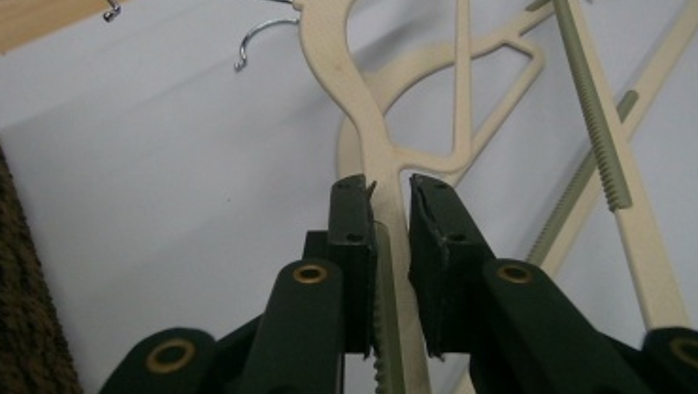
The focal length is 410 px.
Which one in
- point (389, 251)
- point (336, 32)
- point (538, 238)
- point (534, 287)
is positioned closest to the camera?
point (534, 287)

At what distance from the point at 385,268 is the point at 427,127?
13.2 centimetres

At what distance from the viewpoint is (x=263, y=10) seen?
25.5cm

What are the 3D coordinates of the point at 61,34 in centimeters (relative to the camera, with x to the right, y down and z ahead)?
(-18.0, -10.2, 25.1)

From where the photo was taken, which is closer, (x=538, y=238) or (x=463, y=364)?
(x=463, y=364)

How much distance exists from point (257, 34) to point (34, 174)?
141 millimetres

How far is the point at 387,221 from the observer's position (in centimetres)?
9.7

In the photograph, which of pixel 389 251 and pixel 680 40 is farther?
pixel 680 40

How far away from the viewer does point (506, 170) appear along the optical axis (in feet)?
0.641

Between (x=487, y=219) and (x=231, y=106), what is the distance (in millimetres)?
143

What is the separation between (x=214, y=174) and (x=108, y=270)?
0.062 metres

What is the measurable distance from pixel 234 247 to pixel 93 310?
0.062 metres

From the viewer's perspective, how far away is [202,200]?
0.633 ft

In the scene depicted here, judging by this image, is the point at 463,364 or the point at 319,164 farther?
the point at 319,164

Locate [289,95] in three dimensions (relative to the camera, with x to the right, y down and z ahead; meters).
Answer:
(-0.032, -0.055, 0.221)

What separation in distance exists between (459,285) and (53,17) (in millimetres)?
345

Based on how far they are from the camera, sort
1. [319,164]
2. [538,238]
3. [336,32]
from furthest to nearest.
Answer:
1. [319,164]
2. [538,238]
3. [336,32]

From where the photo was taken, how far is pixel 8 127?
0.714ft

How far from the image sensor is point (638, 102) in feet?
0.688

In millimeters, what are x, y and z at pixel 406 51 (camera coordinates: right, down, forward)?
(33, -84, 234)

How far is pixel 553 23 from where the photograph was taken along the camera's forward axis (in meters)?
0.242

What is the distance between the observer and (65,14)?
28.8 cm

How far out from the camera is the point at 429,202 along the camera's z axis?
91mm
